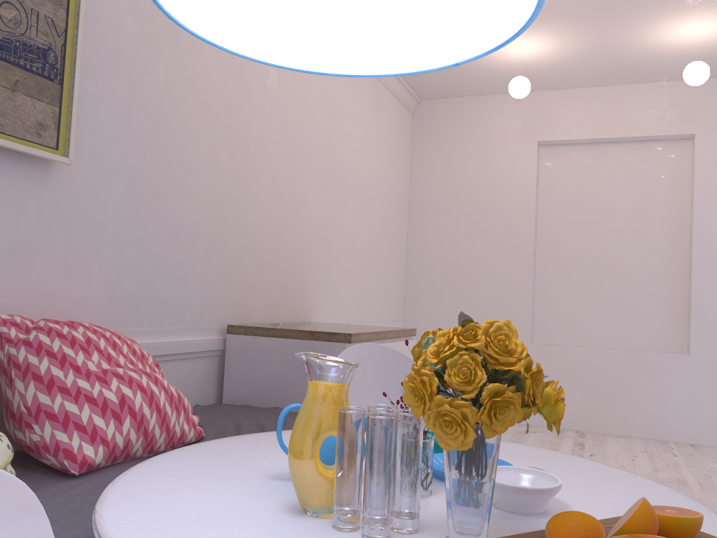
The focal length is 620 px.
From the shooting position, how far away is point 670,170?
5198mm

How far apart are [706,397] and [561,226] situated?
1.78m

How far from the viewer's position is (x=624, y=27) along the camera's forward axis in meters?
4.21

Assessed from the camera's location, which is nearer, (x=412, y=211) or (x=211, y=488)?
(x=211, y=488)

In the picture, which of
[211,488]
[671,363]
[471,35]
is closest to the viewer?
[471,35]

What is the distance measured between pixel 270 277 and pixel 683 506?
2590 millimetres

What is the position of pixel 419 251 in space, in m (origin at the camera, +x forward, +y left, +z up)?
(5.81, -0.57, 0.17)

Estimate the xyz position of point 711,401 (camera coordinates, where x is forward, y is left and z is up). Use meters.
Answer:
(4.85, -2.76, -1.03)

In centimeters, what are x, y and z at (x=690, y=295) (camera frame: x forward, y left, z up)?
(501, -268, -22)

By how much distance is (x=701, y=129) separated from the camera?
197 inches

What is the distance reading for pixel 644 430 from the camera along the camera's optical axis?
501 centimetres

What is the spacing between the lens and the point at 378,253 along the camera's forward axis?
16.8ft

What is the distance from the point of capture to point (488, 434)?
0.84 meters

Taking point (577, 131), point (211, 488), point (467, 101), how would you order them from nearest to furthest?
point (211, 488) → point (577, 131) → point (467, 101)

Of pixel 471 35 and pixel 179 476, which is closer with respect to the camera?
pixel 471 35

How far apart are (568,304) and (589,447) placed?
1.33m

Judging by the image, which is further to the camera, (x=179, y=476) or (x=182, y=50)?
(x=182, y=50)

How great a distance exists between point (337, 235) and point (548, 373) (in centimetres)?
232

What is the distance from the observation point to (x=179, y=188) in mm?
2721

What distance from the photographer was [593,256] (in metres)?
5.37

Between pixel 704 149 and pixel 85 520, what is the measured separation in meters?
5.18

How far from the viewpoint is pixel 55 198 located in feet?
6.93

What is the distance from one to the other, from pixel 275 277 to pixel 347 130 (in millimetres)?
1438
